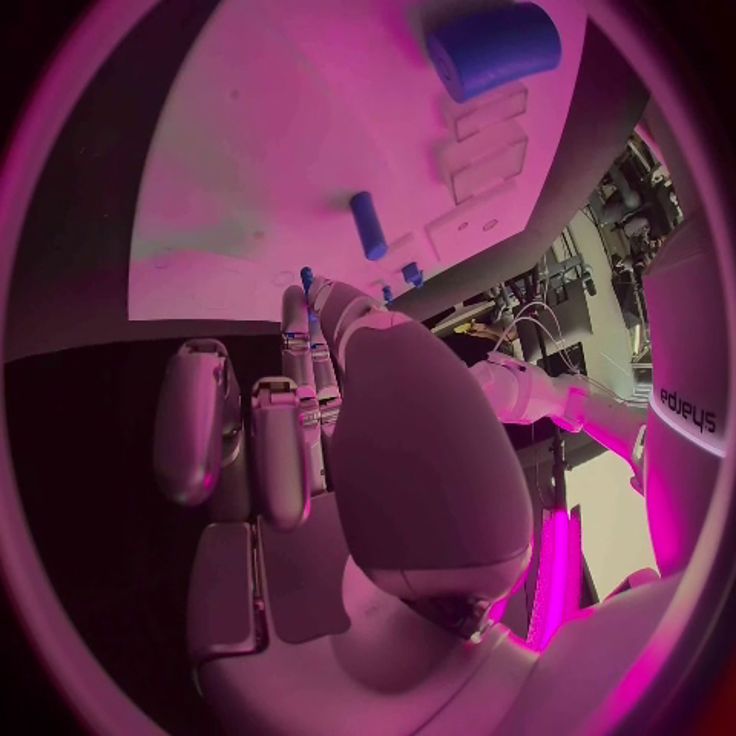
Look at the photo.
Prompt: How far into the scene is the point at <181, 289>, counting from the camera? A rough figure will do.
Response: Depth: 14 centimetres.

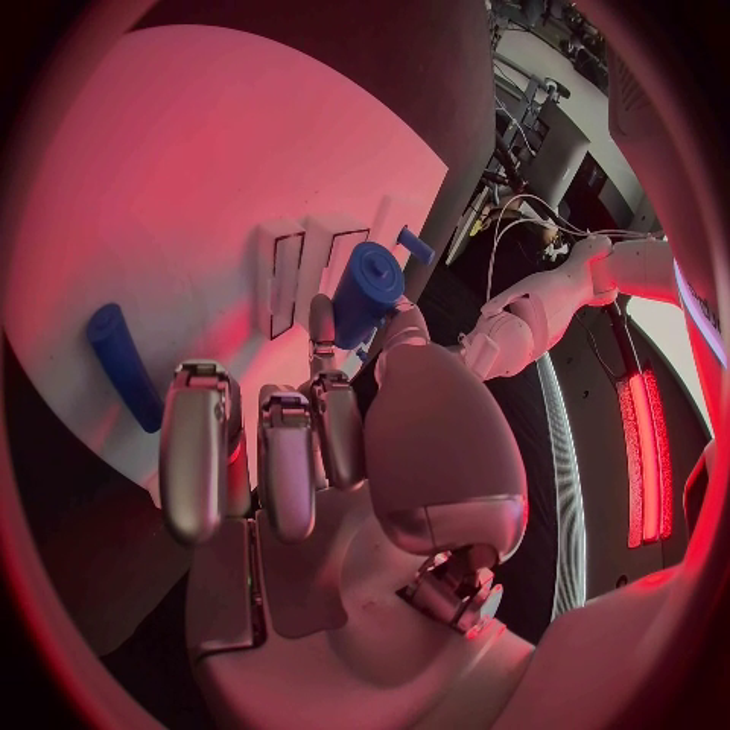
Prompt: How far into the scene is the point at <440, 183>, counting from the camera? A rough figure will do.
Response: Depth: 23 centimetres.

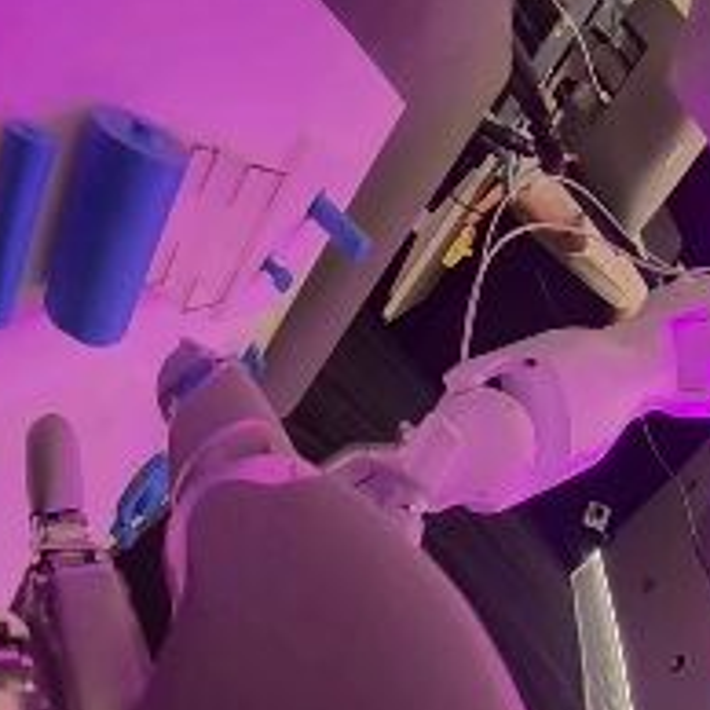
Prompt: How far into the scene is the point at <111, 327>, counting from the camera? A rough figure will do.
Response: Depth: 15 centimetres.

